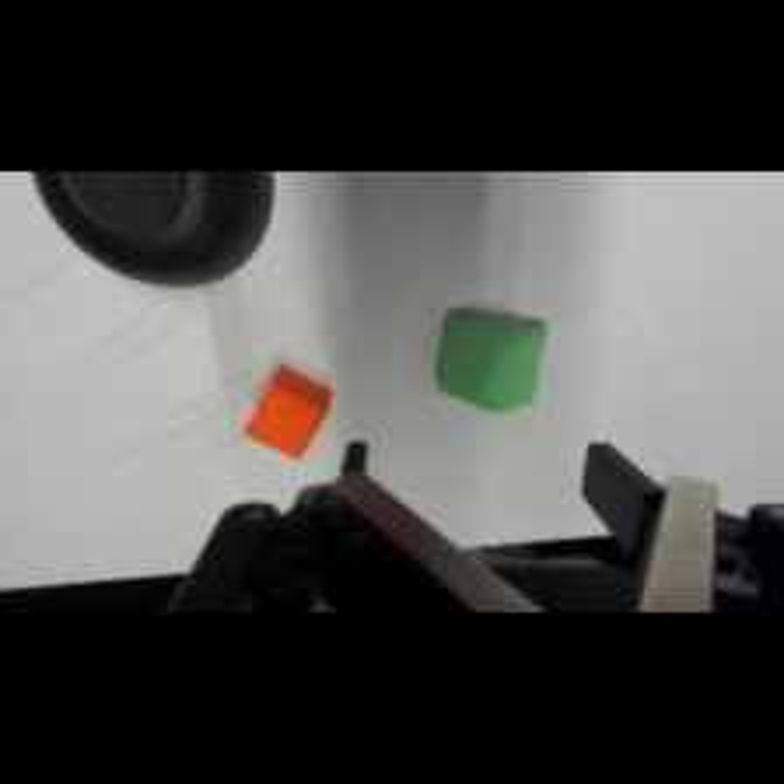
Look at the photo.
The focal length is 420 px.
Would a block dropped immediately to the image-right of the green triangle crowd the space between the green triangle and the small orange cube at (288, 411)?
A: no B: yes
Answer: A
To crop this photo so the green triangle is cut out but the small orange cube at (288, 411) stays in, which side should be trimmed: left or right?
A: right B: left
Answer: A
